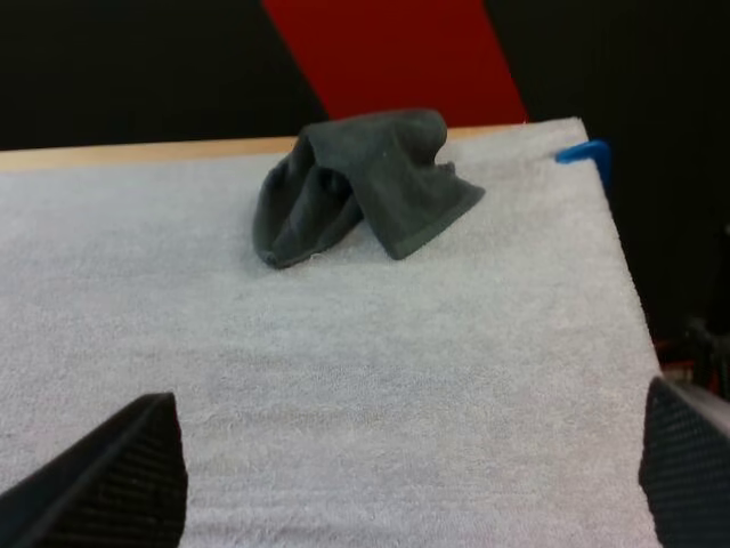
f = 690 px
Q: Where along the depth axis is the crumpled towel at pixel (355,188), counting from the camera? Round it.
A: Approximately 62 cm.
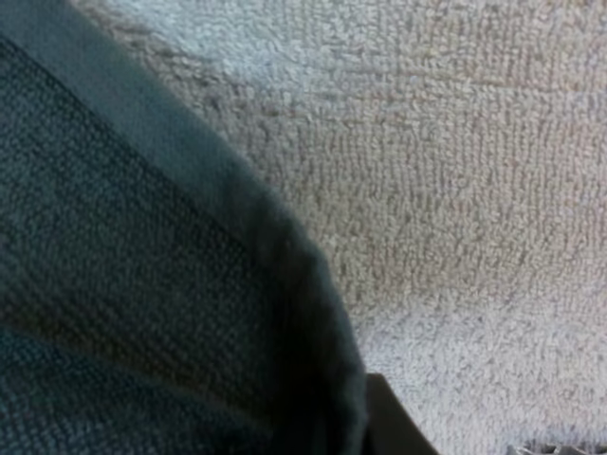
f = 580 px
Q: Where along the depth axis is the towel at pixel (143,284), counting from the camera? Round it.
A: Approximately 13 cm.
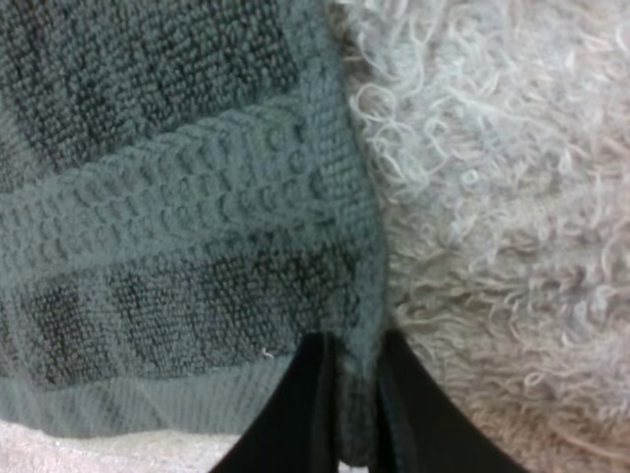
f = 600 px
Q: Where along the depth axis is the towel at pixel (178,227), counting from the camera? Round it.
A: Approximately 13 cm.
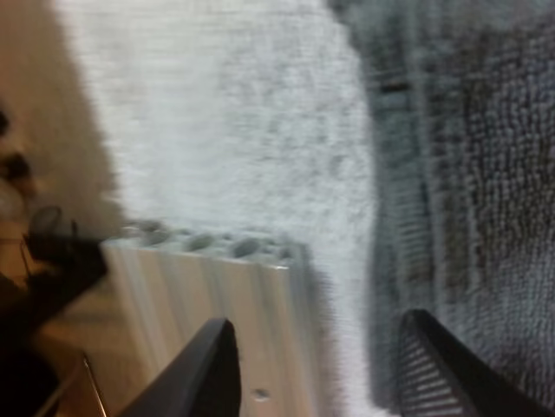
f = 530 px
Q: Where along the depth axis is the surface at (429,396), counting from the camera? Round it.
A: Approximately 9 cm.
